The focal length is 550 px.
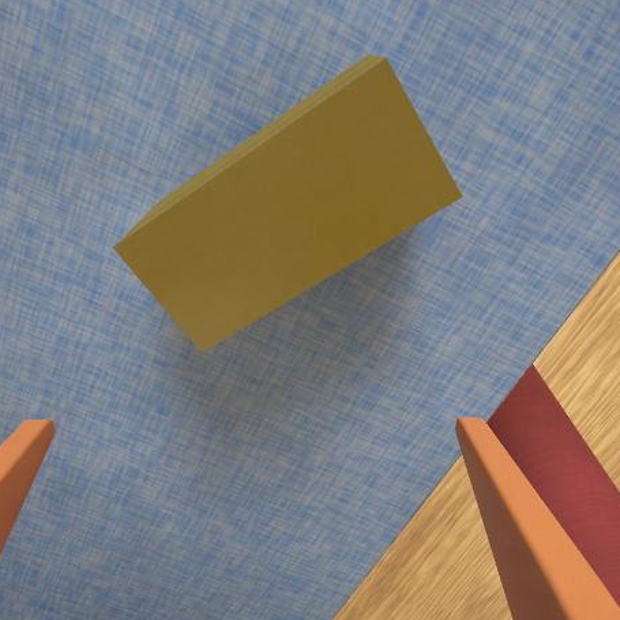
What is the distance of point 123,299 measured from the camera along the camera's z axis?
0.728ft

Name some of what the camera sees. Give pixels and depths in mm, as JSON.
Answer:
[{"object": "block", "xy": [290, 205], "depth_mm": 152}]

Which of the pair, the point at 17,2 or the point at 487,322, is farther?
the point at 487,322

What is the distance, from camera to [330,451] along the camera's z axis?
25.5 centimetres

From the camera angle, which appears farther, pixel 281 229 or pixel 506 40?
pixel 506 40

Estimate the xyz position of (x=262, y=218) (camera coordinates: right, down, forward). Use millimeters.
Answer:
(-13, -26, 153)

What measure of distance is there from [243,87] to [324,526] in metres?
0.207

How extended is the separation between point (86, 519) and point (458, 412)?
190mm

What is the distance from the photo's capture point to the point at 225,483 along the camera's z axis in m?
0.264

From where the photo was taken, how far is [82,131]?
0.193m

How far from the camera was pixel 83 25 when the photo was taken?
0.585 ft

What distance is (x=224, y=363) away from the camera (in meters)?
0.235

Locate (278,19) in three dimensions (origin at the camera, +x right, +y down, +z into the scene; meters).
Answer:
(-0.010, -0.094, 0.177)

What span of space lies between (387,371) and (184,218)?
119mm

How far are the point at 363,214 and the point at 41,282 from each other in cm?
14.0

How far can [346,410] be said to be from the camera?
24.5cm

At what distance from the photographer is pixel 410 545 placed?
1259mm

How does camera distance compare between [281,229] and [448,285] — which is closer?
[281,229]
